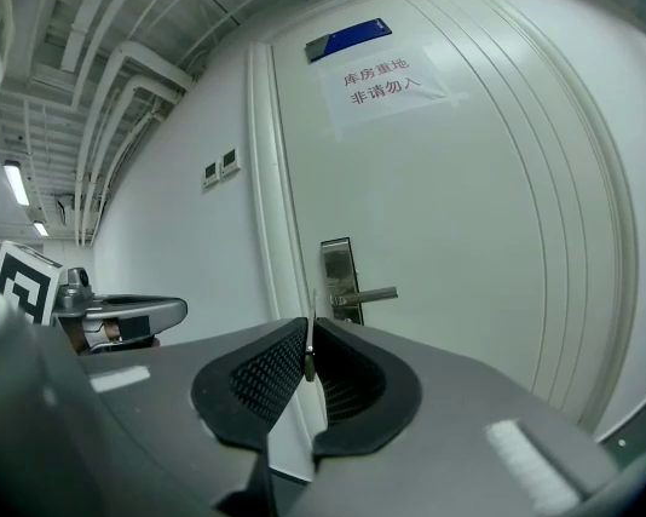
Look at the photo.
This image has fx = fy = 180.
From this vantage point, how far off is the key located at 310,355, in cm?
10.6 centimeters.

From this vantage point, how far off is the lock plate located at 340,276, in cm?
40.7 centimeters.

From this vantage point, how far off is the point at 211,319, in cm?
62.5 centimeters.

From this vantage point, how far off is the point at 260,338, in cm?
8.3 centimeters.

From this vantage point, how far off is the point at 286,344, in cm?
8.9 centimeters.

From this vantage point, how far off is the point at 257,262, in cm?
50.6 centimeters.

